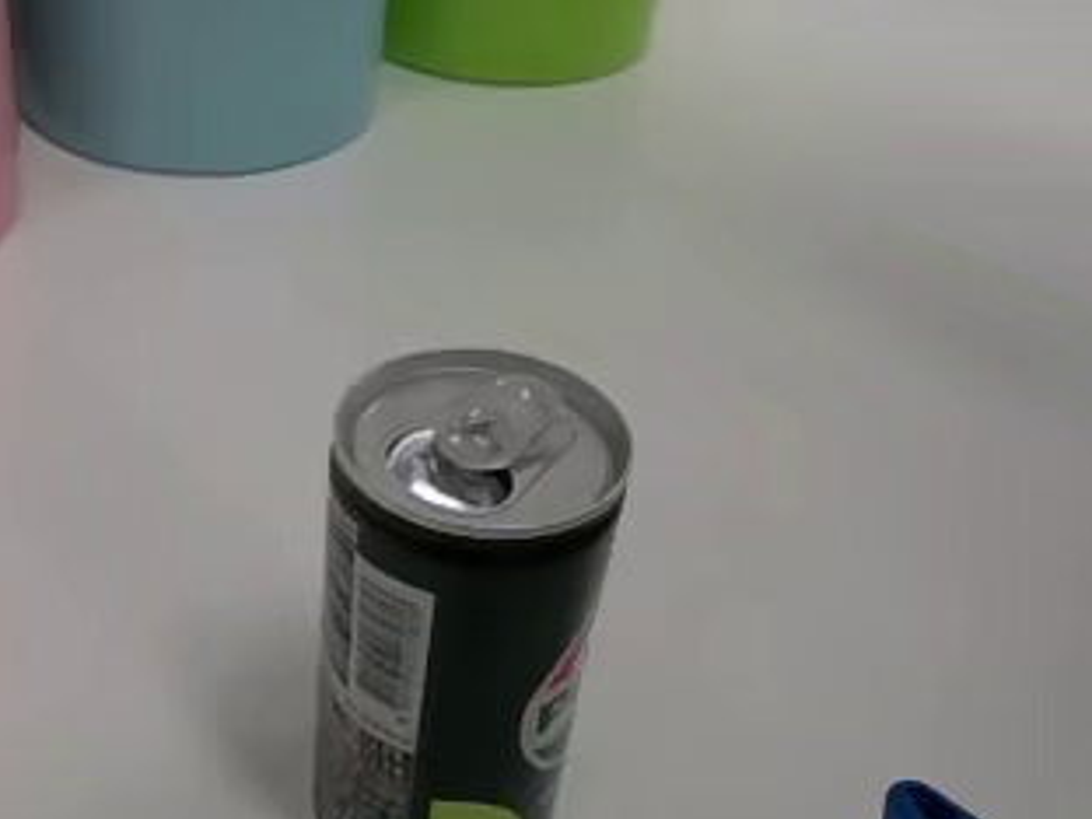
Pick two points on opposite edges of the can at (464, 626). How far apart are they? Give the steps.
Real size ≈ 4.8 cm
Opposite edges: (324, 596), (584, 653)
Size in pixels = √((584 - 324)² + (653 - 596)²) = 266 px
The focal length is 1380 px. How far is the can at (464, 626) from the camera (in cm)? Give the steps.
Depth = focal length × real size / size in pixels = 1380 × 4.8 / 266 = 24.9 cm
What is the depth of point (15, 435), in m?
0.40
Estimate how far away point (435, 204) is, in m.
0.52
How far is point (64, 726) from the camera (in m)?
0.32
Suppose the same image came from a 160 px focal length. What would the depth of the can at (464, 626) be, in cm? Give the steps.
Depth = focal length × real size / size in pixels = 160 × 4.8 / 266 = 2.9 cm
